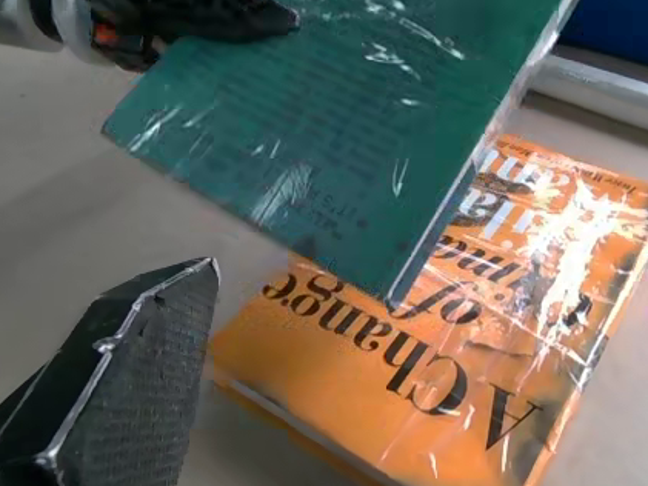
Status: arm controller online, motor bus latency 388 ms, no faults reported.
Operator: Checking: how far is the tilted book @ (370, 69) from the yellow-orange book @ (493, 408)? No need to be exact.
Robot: 6 in
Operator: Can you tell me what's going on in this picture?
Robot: A dark gripper is near two plastic-wrapped books, a green one above an orange one, on a pale surface.
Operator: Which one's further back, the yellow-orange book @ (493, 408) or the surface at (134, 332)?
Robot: the yellow-orange book @ (493, 408)
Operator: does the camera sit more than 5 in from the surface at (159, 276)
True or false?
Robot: false
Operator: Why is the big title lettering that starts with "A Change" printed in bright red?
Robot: That lettering is actually black, not red.
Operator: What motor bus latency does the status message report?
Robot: 388 ms
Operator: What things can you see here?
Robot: Two wrapped books and black gripper fingers
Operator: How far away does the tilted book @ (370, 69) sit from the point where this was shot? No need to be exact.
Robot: 10 in
